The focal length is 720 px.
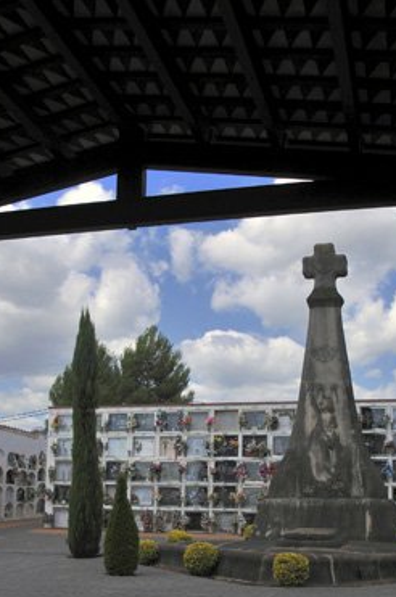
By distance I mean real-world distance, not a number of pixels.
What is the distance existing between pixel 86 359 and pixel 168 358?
23.8 m

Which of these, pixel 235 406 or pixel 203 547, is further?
pixel 235 406

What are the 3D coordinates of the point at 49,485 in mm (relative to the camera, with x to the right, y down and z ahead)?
(-5406, 6772, 25320)

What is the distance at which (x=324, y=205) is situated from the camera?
16.5 ft

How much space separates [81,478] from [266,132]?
1423cm

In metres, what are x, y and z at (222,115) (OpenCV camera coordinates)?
(0.17, -1.29, 5.24)

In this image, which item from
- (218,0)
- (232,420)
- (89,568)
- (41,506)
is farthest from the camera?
(41,506)

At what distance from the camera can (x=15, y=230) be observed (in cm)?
552

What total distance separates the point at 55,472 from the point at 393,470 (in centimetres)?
1175

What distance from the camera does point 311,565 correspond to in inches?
470

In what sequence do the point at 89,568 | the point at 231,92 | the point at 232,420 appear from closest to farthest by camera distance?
1. the point at 231,92
2. the point at 89,568
3. the point at 232,420

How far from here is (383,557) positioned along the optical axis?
12.3m

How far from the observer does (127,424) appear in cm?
2518

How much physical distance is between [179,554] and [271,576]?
2.83 m

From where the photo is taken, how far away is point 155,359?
141 feet

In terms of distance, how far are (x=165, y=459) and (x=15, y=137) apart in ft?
65.1

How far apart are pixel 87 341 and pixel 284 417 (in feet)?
24.9

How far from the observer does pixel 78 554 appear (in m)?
16.7

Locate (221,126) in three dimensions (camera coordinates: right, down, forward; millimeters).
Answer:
(166, -1239, 5344)

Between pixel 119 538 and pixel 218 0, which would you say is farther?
pixel 119 538

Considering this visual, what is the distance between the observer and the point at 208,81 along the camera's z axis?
188 inches

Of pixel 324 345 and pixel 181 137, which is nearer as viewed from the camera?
pixel 181 137

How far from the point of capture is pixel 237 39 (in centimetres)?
411
